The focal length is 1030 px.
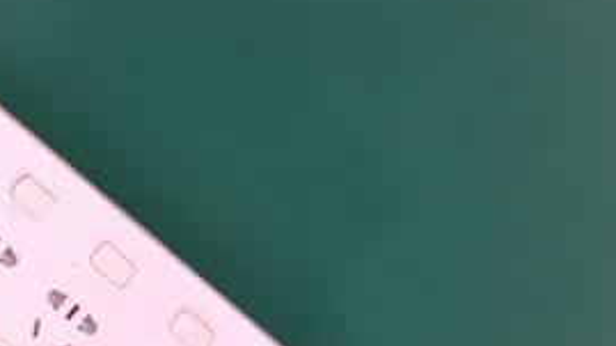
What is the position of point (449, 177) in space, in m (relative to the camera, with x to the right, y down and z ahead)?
(0.061, 0.002, 0.457)

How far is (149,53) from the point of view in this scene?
44.2cm

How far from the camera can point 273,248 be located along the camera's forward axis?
0.448 metres

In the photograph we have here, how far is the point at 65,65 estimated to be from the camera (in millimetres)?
438

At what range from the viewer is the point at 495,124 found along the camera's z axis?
0.460 meters

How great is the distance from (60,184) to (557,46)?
221 millimetres

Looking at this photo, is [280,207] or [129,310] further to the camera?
[280,207]

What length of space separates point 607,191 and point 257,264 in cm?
15.6

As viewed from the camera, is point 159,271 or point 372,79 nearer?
point 159,271

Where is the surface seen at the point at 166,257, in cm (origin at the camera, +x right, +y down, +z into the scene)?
(-5.8, 3.5, 41.8)

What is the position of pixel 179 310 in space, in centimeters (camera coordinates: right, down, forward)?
(-5.2, 5.6, 41.7)

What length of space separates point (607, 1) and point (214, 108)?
0.177 m

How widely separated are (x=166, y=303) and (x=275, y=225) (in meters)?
0.062

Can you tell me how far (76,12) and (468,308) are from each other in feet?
0.696

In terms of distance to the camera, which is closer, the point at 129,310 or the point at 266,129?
the point at 129,310

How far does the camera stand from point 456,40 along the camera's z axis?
45.8 cm

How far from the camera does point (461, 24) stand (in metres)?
0.458

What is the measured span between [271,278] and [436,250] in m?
0.073

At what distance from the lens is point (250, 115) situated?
0.447 meters

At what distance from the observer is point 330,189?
45.1 cm

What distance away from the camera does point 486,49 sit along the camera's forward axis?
18.09 inches
